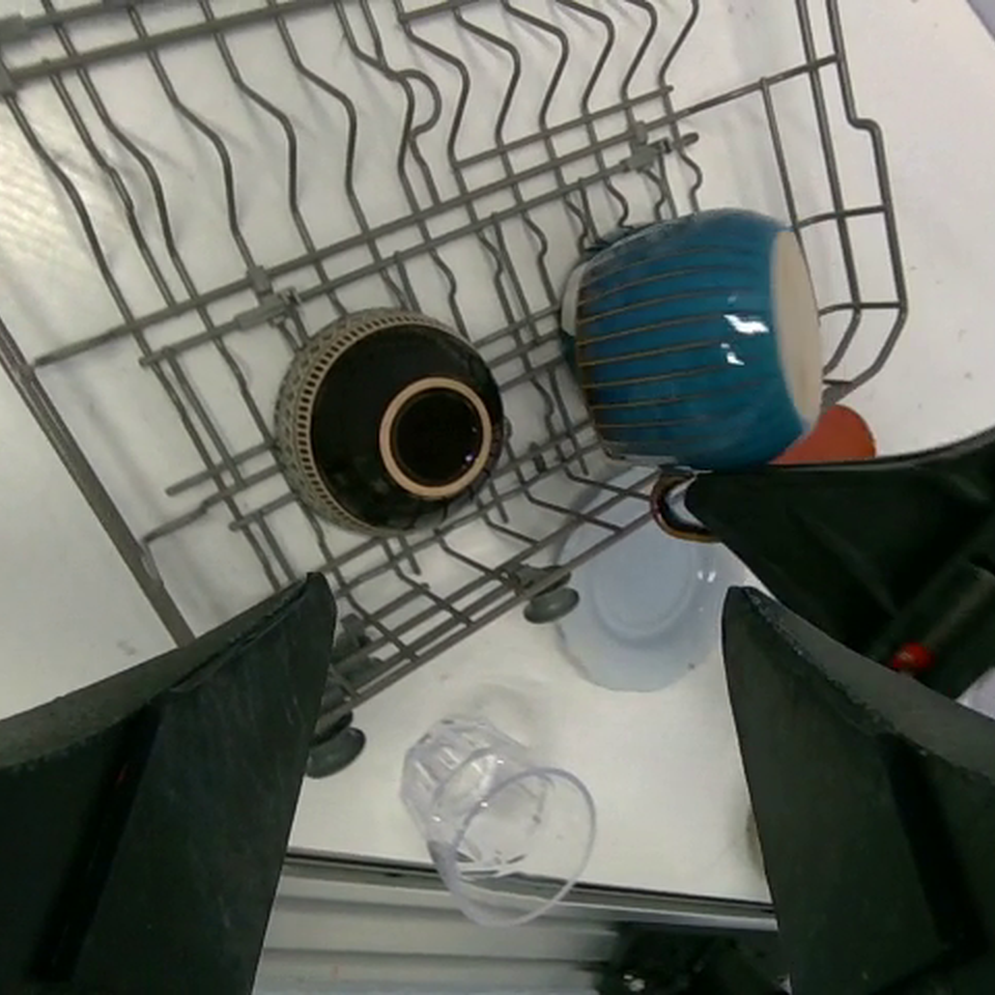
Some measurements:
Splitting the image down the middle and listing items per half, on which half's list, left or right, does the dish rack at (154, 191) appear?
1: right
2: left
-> 2
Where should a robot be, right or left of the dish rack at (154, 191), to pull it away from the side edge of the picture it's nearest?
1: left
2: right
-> 2
